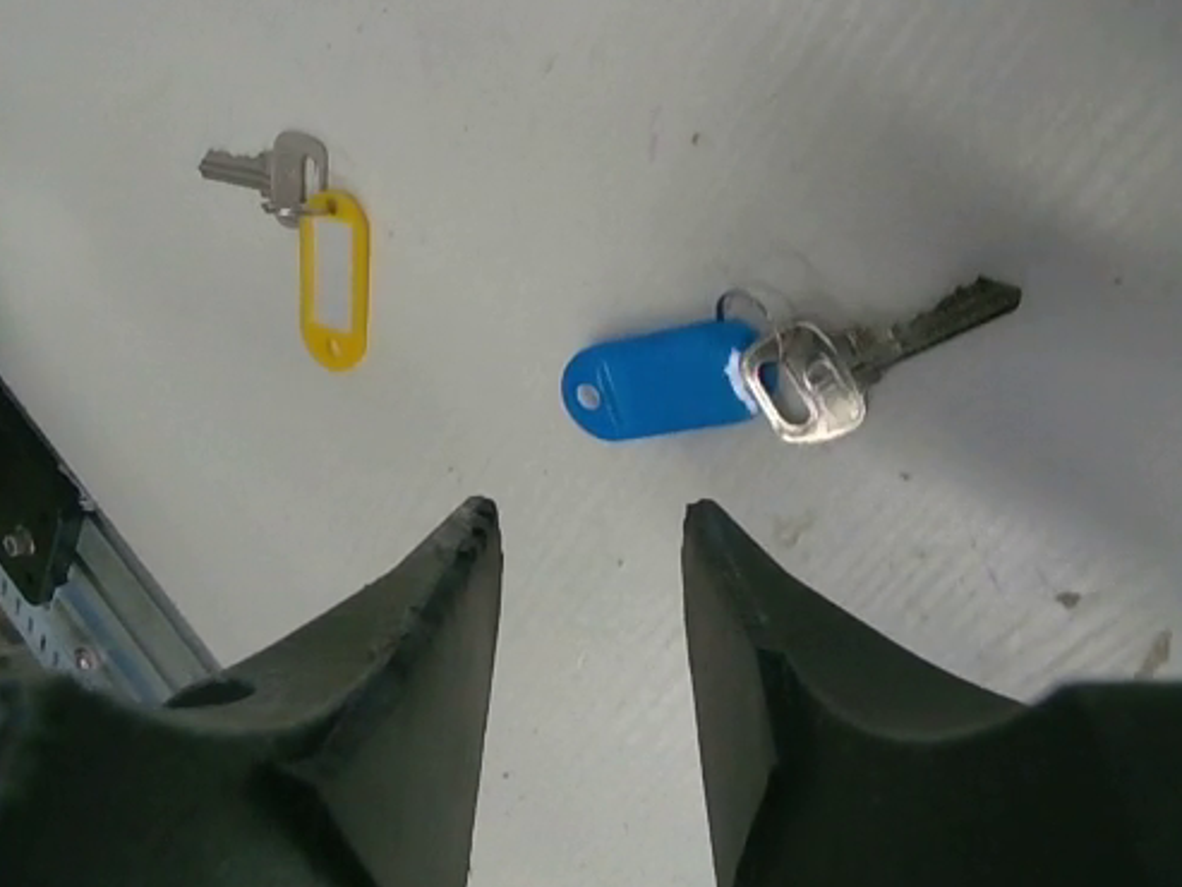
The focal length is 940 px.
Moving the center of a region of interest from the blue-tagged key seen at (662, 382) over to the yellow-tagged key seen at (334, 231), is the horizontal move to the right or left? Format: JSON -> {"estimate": "left"}
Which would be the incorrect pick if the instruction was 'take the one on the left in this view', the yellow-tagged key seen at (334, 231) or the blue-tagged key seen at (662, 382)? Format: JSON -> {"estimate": "the blue-tagged key"}
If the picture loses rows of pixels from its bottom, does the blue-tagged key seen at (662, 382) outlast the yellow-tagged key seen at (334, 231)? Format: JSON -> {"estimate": "no"}
